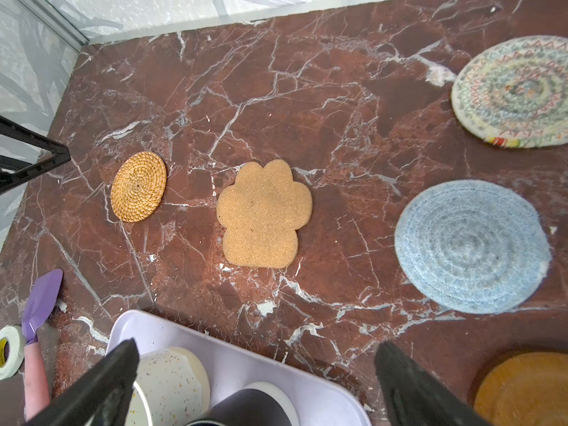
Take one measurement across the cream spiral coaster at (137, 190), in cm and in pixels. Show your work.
True size: about 10.6 cm
Edge pixels: (126, 221), (150, 152)
Size in pixels = sqrt((150 - 126)^2 + (221 - 152)^2) = 73 px
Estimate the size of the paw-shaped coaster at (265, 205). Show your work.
True size: about 11.5 cm
Edge pixels: (260, 266), (267, 164)
Size in pixels = sqrt((267 - 260)^2 + (266 - 164)^2) = 102 px
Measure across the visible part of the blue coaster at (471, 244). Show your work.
True size: about 10.8 cm
Edge pixels: (452, 308), (493, 183)
Size in pixels = sqrt((493 - 452)^2 + (308 - 183)^2) = 132 px
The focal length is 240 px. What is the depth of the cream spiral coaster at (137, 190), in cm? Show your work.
Distance from the camera = focal length * true size / size in pixels = 240 * 10.6 / 73 = 34.8 cm
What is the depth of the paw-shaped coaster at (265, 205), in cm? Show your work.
Distance from the camera = focal length * true size / size in pixels = 240 * 11.5 / 102 = 27.1 cm
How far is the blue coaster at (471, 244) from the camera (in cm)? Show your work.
Distance from the camera = focal length * true size / size in pixels = 240 * 10.8 / 132 = 19.6 cm
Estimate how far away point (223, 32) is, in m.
0.38
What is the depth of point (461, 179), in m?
0.22
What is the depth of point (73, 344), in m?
0.35
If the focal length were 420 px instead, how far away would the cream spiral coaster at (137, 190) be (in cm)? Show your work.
Distance from the camera = focal length * true size / size in pixels = 420 * 10.6 / 73 = 61.0 cm
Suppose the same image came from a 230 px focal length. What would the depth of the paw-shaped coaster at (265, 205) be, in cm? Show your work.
Distance from the camera = focal length * true size / size in pixels = 230 * 11.5 / 102 = 25.9 cm
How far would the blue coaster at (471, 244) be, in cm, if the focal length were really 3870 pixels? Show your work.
Distance from the camera = focal length * true size / size in pixels = 3870 * 10.8 / 132 = 316.6 cm
